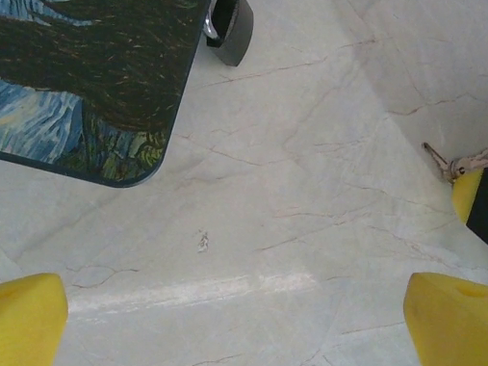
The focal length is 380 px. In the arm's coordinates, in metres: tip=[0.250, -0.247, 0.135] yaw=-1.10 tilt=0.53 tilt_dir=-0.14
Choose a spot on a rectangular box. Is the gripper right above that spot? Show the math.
Rectangular box: pixel (55, 43)
Spot straight below the gripper: (164, 210)
Gap right in the image ≈ -0.044 m
Gap up in the image ≈ 0.067 m
Image right, in the arm's axes = (cos(yaw), sin(yaw)) = (cos(-1.10), sin(-1.10)) = (0.454, -0.891)
Image up, in the arm's axes = (-sin(yaw), cos(yaw)) = (0.891, 0.454)
Move = gap right · image right + gap up · image up = -0.044 · (0.454, -0.891) + 0.067 · (0.891, 0.454) = (0.040, 0.070) m
New position = tip + move = (0.250, -0.247) + (0.040, 0.070) = (0.290, -0.177) m
Distance to move = √(0.040² + 0.070²) = 0.081 m
Lined up (within 0.02 m)? 0.081 ≥ 0.02, so no
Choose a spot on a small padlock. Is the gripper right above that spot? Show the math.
Small padlock: pixel (230, 21)
Spot straight below the gripper: (164, 210)
Gap right in the image ≈ 0.028 m
Gap up in the image ≈ 0.094 m
Image right, in the arm's axes = (cos(yaw), sin(yaw)) = (cos(-1.10), sin(-1.10)) = (0.454, -0.891)
Image up, in the arm's axes = (-sin(yaw), cos(yaw)) = (0.891, 0.454)
Move = gap right · image right + gap up · image up = 0.028 · (0.454, -0.891) + 0.094 · (0.891, 0.454) = (0.096, 0.018) m
New position = tip + move = (0.250, -0.247) + (0.096, 0.018) = (0.346, -0.229) m
Distance to move = √(0.096² + 0.018²) = 0.098 m
Lined up (within 0.02 m)? 0.098 ≥ 0.02, so no
